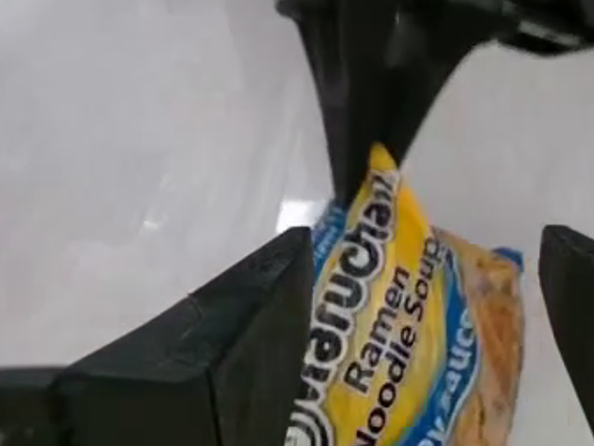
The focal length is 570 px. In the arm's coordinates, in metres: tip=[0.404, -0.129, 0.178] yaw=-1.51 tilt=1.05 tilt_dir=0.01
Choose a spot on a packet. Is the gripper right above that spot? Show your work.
Packet: pixel (398, 338)
Going straight down, the gripper lands at: (392, 376)
Offset right in the image ≈ 0.002 m
Offset up in the image ≈ 0.011 m
Image right, in the arm's axes = (cos(yaw), sin(yaw)) = (cos(-1.51), sin(-1.51)) = (0.061, -0.998)
Image up, in the arm's axes = (-sin(yaw), cos(yaw)) = (0.998, 0.061)
Move = offset right × image right + offset up × image up = 0.002 × (0.061, -0.998) + 0.011 × (0.998, 0.061) = (0.011, -0.001) m
Goal = tip + move = (0.404, -0.129) + (0.011, -0.001) = (0.415, -0.130) m
Distance to move = √(0.011² + (-0.001)²) = 0.011 m
Lined up (within 0.02 m)? 0.011 < 0.02, so yes
